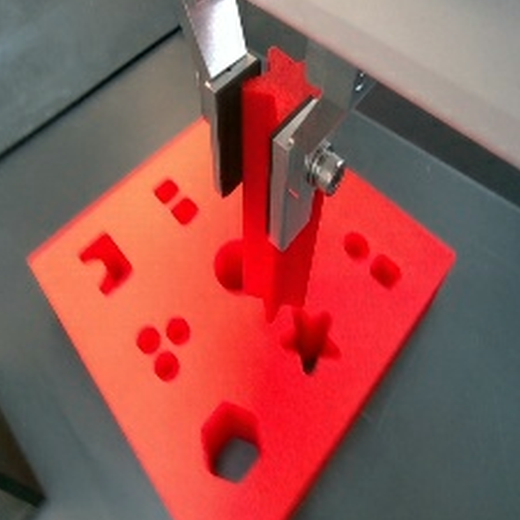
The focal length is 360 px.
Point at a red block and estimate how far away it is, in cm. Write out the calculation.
Location: (188, 364)
Opposite edges: (68, 227), (353, 421)
Apparent size = √((353 − 68)² + (421 − 227)²) = 345 px
Actual size ≈ 23.5 cm
Distance = focal length × actual size / apparent size = 360 × 23.5 / 345 = 24.5 cm
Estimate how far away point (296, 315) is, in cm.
24.8
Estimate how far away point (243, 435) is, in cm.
24.5
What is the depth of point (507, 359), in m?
0.271
